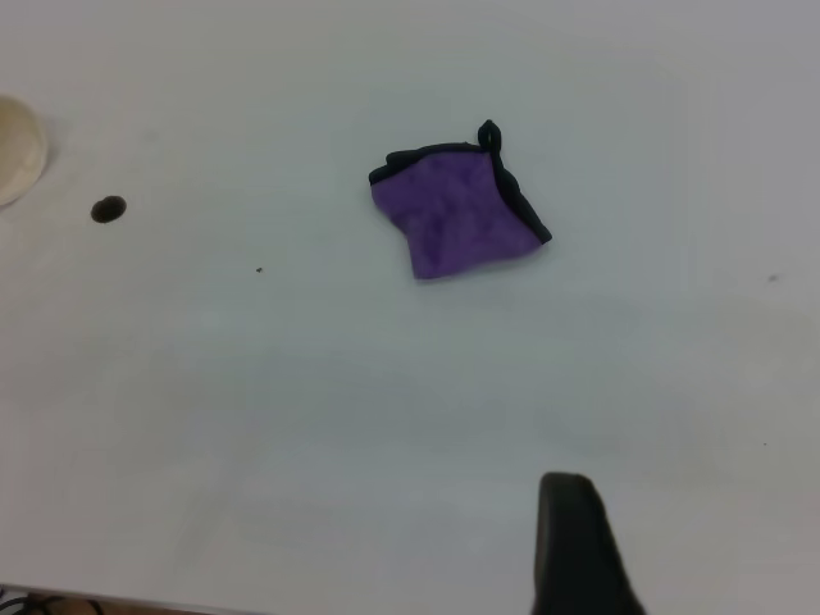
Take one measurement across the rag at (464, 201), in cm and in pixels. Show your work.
True size ≈ 9.8 cm
Opposite edges: (401, 232), (513, 177)
Apparent size = √((513 - 401)² + (232 - 177)²) = 125 px
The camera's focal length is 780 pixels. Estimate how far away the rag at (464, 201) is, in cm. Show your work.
Distance from the camera = focal length · true size / apparent size = 780 · 9.8 / 125 = 61.2 cm
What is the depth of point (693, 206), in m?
0.589
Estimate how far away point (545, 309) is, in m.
0.551
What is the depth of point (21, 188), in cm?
65.6
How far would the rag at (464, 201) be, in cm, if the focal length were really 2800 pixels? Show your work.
Distance from the camera = focal length · true size / apparent size = 2800 · 9.8 / 125 = 219.5 cm
